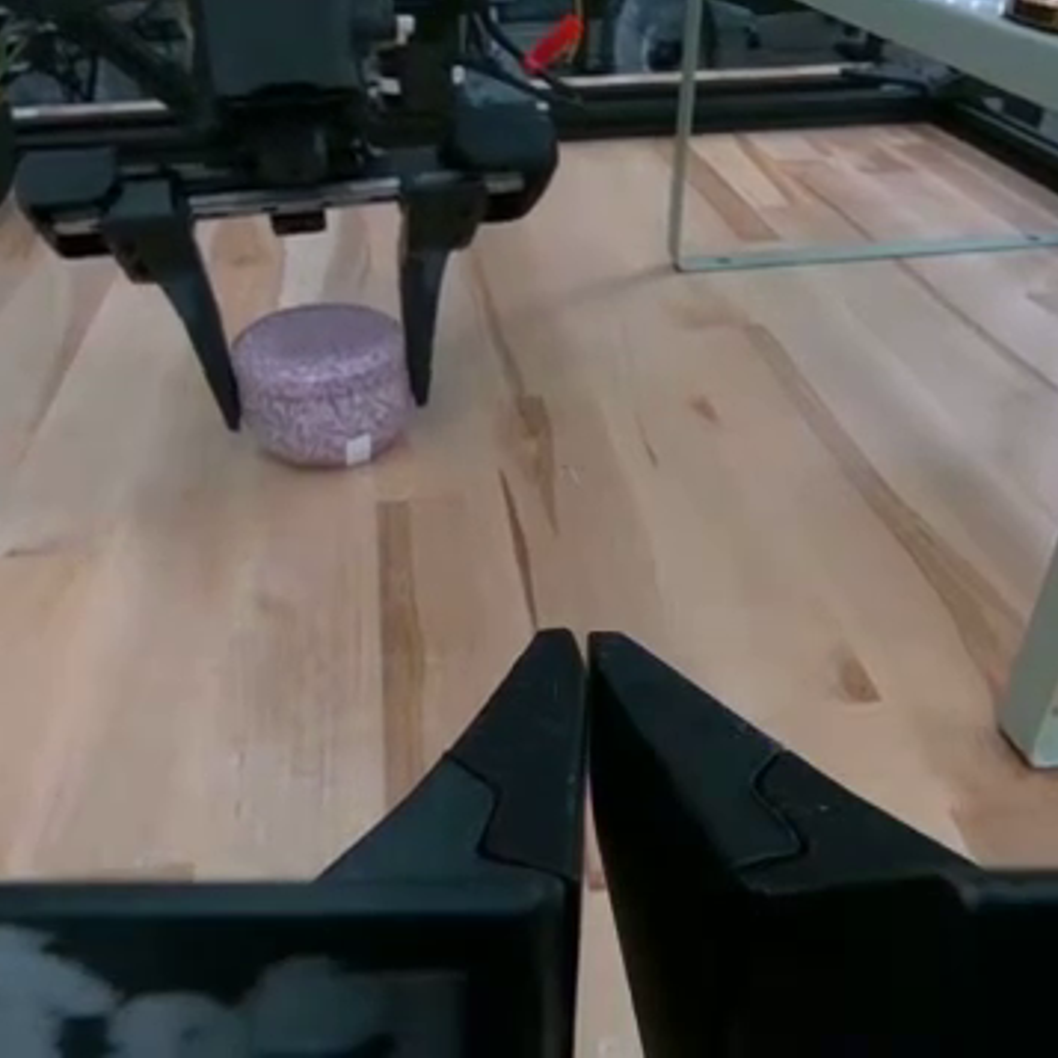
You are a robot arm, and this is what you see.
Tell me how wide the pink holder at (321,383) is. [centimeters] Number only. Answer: 5.8
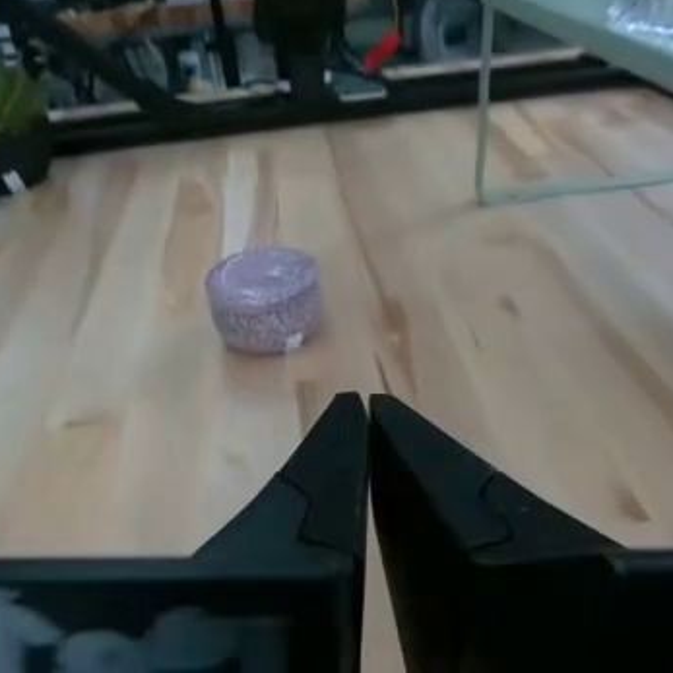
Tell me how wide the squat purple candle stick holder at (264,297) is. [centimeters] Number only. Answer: 6.1
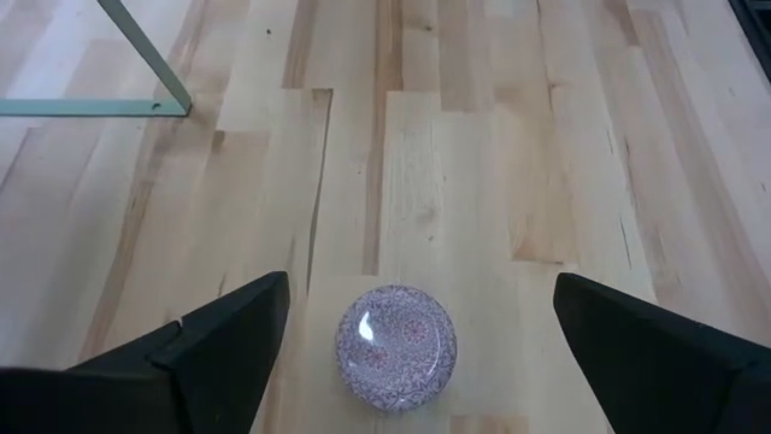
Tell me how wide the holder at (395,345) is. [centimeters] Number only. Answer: 5.9
